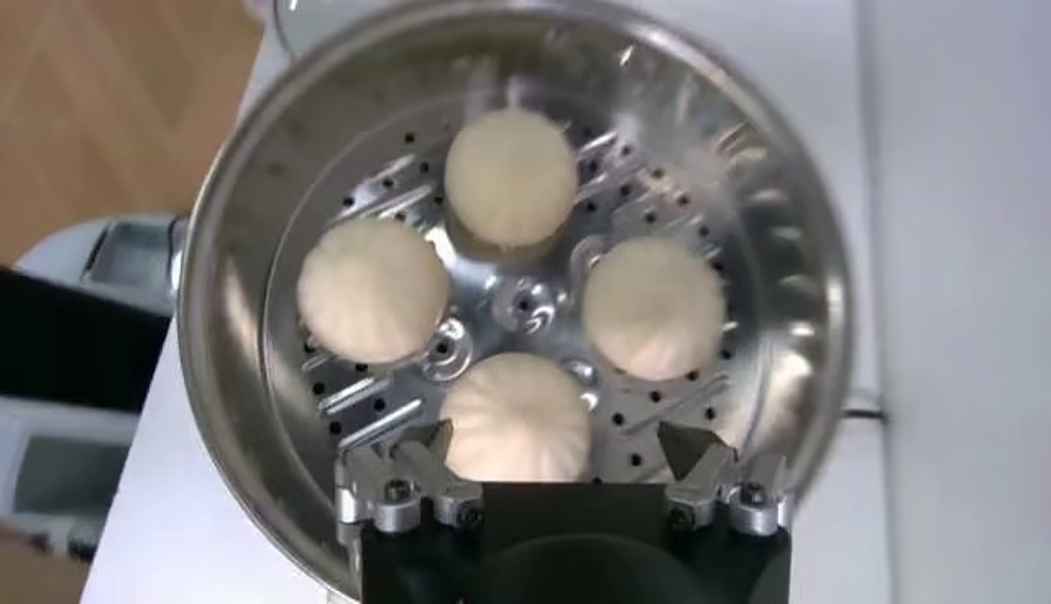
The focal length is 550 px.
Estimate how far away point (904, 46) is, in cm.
52.1
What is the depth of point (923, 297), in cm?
45.0
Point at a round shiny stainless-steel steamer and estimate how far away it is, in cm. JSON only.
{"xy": [695, 168], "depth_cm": 31.2}
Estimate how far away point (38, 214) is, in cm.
122.1
